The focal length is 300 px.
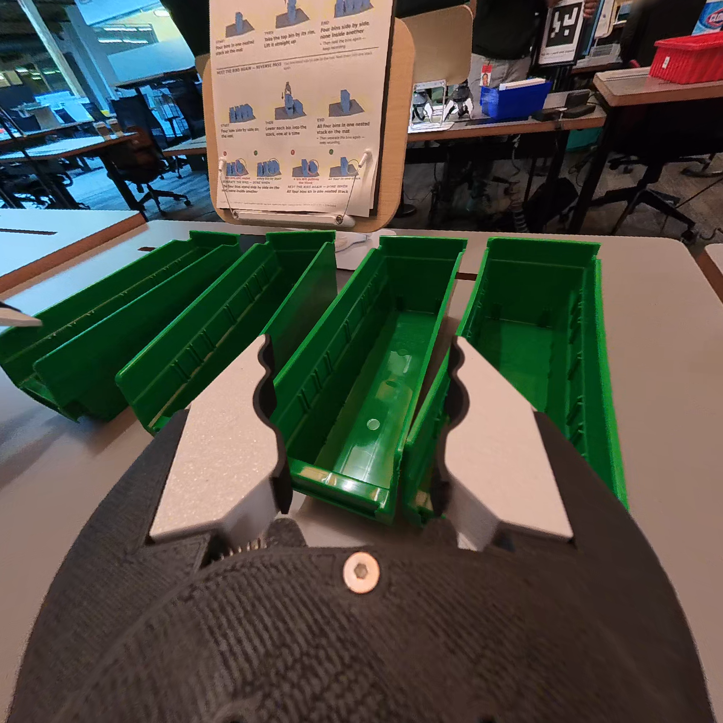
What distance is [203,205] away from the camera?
355.2 cm

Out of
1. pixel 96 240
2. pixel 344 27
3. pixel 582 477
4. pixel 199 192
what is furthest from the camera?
pixel 199 192

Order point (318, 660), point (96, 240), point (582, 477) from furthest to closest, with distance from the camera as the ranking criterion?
point (96, 240), point (582, 477), point (318, 660)

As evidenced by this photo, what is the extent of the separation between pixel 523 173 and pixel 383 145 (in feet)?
10.158

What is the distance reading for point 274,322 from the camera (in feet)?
0.910

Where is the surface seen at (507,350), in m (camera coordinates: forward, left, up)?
(0.350, -0.169, 0.013)

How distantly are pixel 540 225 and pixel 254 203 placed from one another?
71.67 inches

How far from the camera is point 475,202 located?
95.74 inches

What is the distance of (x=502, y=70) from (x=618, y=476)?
202.3cm

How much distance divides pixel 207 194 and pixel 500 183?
3.448 meters

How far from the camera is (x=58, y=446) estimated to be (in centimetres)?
33.1

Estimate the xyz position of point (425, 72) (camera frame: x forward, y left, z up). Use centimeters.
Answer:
(131.2, -27.8, 124.8)

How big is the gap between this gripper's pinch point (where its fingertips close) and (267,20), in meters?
0.528

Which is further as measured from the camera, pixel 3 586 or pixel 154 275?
pixel 154 275

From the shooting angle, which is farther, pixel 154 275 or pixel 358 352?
pixel 154 275

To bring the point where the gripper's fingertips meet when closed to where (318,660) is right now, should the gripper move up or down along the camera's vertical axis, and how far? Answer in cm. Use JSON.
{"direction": "down", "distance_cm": 5.5}

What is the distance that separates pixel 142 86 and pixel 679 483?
619.1 cm

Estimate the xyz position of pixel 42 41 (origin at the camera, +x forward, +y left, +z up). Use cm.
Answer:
(473.4, 498.1, 499.2)

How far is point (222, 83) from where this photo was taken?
0.456 metres

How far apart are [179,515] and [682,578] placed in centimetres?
29.6

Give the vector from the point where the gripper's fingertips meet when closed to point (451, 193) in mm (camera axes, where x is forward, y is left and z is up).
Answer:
(2348, -744, 1369)

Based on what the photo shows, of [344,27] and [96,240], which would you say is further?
[96,240]

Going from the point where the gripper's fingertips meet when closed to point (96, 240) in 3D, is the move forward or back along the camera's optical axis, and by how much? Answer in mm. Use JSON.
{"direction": "forward", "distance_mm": 640}

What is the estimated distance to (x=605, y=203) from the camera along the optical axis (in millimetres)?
1984

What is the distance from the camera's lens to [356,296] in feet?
1.054

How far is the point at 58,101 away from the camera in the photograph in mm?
4655

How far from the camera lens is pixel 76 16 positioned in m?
4.780
